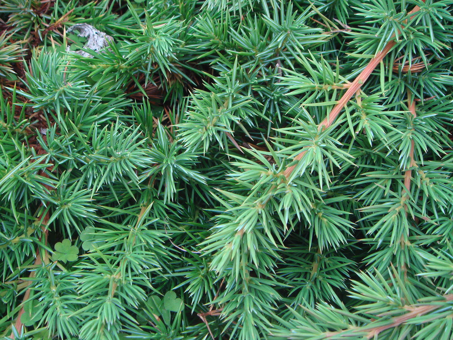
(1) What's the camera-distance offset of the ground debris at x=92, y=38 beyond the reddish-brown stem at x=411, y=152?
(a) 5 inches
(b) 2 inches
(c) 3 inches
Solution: (c)
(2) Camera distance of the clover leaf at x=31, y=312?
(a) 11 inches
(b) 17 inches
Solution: (a)
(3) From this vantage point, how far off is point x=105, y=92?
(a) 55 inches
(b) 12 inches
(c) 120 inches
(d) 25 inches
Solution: (b)
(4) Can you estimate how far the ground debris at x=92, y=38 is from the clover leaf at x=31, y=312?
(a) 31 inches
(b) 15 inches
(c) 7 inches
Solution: (c)
